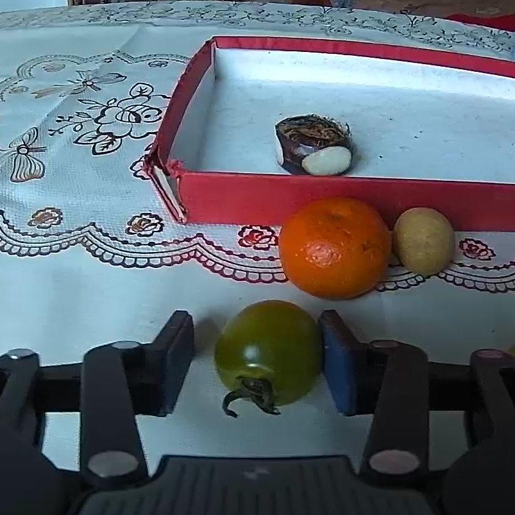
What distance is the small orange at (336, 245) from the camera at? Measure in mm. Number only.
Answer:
175
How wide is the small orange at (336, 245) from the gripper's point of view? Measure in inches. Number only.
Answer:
1.7
